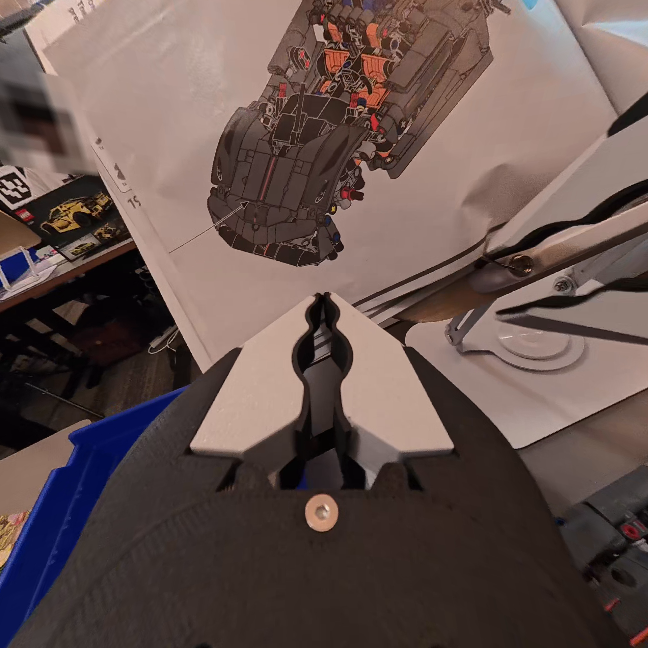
From this vantage point, how far off is the instruction booklet @ (368, 227)?
Options: 22.5 centimeters | 54.7 centimeters | 35.1 centimeters | 14.4 centimeters

14.4 centimeters

Say the depth of the metal book stand @ (540, 354).
Options: 13.3 centimeters | 3.2 centimeters | 6.5 centimeters | 27.0 centimeters

27.0 centimeters

How far away from the viewer does point (542, 221) sit?
Options: 10.6 centimeters | 49.8 centimeters | 23.0 centimeters | 107.7 centimeters

10.6 centimeters

How much distance separates the camera from point (130, 32)?
Options: 29.5 centimeters | 41.9 centimeters | 20.7 centimeters | 14.6 centimeters

14.6 centimeters

